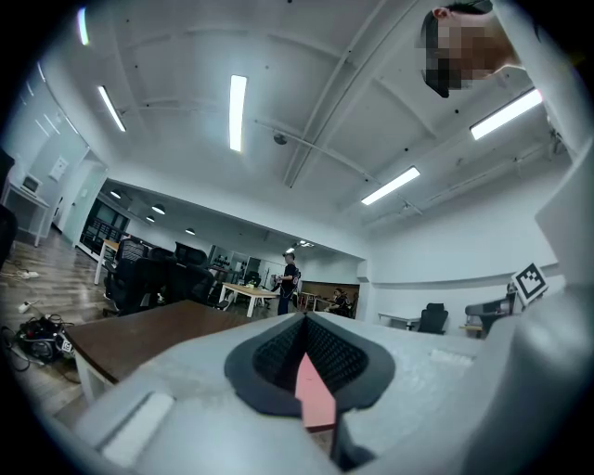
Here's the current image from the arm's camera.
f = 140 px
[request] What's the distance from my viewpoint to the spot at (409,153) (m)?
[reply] ~1.749m
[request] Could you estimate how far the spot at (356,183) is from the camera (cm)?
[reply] ~285.1cm
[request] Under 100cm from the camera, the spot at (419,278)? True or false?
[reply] false
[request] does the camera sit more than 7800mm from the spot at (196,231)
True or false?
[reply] false
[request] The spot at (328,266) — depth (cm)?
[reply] ~547.2cm
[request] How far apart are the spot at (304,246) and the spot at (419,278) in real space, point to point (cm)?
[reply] ~377.5cm
